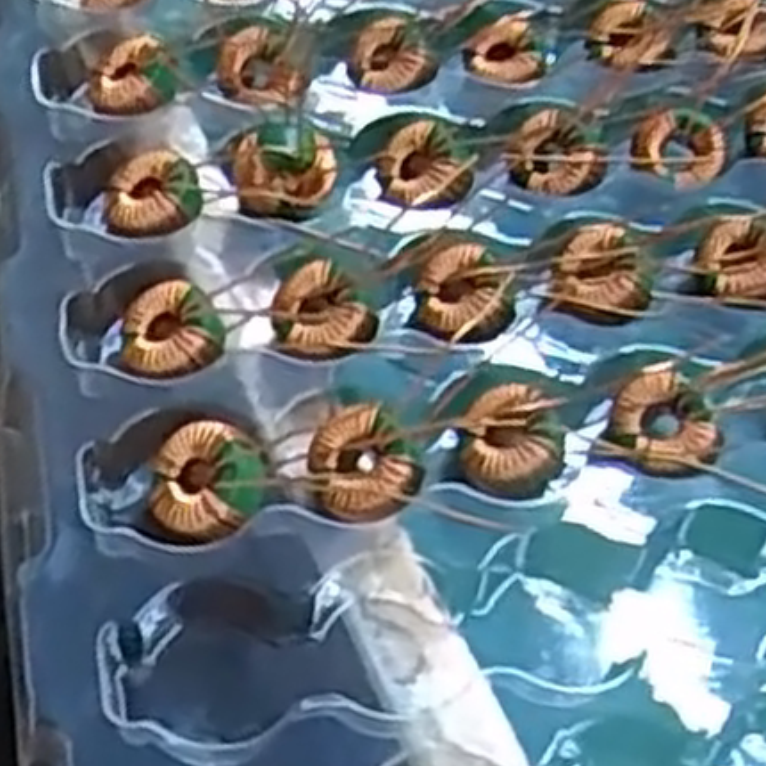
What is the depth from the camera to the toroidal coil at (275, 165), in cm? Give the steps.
Opposite edges: (226, 169), (338, 169)
Actual size across the view ≈ 2.5 cm
Apparent size = 338 − 226 = 112 px
Focal length ≈ 1360 px
Depth = focal length × actual size ÷ apparent size = 1360 × 2.5 ÷ 112 = 30.4 cm
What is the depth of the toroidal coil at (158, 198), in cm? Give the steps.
Opposite edges: (103, 196), (202, 196)
Actual size across the view ≈ 2.2 cm
Apparent size = 202 − 103 = 99 px
Depth = focal length × actual size ÷ apparent size = 1360 × 2.2 ÷ 99 = 30.2 cm
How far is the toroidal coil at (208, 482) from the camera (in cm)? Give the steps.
Opposite edges: (206, 418), (206, 543)
Actual size across the view ≈ 2.4 cm
Apparent size = 543 − 418 = 125 px
Depth = focal length × actual size ÷ apparent size = 1360 × 2.4 ÷ 125 = 26.1 cm
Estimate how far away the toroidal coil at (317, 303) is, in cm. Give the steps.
Opposite edges: (269, 317), (377, 317)
Actual size across the view ≈ 2.3 cm
Apparent size = 377 − 269 = 108 px
Depth = focal length × actual size ÷ apparent size = 1360 × 2.3 ÷ 108 = 29.0 cm
